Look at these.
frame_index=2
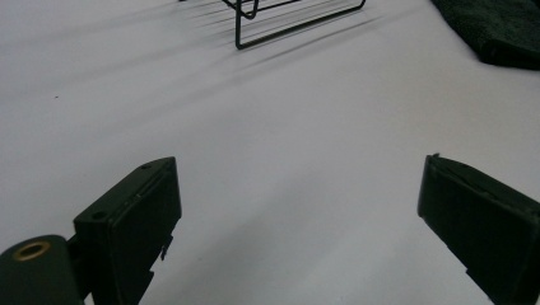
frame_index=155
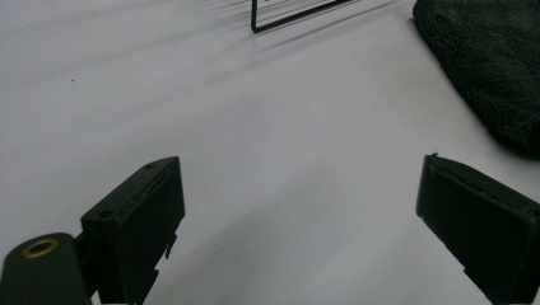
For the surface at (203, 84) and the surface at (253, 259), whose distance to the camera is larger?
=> the surface at (203, 84)
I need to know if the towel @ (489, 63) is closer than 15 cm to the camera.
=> no
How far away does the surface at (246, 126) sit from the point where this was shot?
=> about 18.3 cm
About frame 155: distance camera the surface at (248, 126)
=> about 18.3 cm
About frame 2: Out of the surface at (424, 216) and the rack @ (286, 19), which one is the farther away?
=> the rack @ (286, 19)
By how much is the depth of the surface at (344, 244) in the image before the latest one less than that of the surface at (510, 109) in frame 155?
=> 4.4 cm
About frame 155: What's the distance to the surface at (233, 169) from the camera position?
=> about 16.2 cm
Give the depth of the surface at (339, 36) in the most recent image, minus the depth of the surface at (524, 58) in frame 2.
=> -4.1 cm
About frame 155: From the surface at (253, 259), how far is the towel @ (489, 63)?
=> about 24.2 cm
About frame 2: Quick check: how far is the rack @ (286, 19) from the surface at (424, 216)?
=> about 27.4 cm
